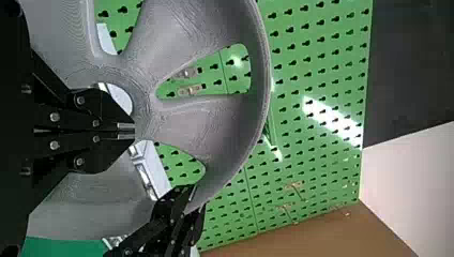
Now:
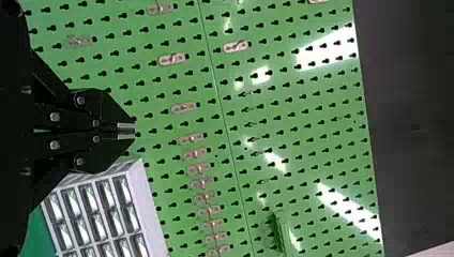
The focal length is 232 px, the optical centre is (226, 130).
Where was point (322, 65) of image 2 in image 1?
out of view
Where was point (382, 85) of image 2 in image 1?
out of view
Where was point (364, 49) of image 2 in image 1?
out of view
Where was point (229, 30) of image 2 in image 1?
out of view
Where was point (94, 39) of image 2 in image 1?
out of view
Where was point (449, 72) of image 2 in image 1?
out of view
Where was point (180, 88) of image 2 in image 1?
out of view
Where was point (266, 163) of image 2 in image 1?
hidden
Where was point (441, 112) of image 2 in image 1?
out of view
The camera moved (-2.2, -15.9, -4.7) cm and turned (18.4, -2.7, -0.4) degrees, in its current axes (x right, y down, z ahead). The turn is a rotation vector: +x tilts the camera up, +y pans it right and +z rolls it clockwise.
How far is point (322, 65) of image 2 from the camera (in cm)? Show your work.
Same point in image 1: out of view, so can't triangulate
Depth ≈ 76.0 cm
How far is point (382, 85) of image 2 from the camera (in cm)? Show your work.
Same point in image 1: out of view, so can't triangulate
Depth ≈ 86.5 cm
